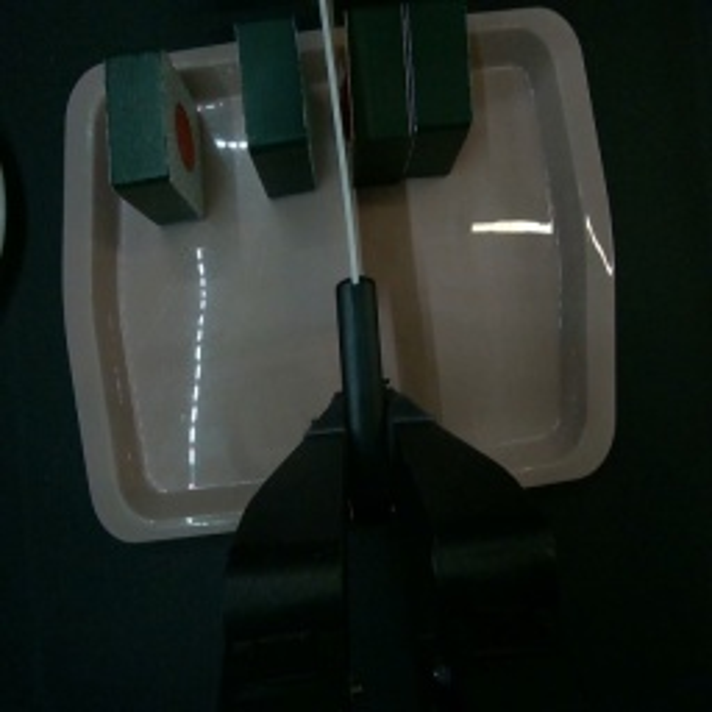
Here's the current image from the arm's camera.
How far does the pink board at (196, 362) lie from the point of view of this shot? A rough figure will do.
18 cm
How far does the sushi roll at (410, 101) lie from the point of view of this shot? A rough figure will do.
14 cm
How far does point (293, 240) lie from the point of view of this shot? A rough figure will do.
18 cm
How far does point (521, 76) lie from the point of view of this shot? A rough figure will do.
18 cm
How far does point (98, 143) lie from the point of view of this shot? A rough figure will do.
17 cm
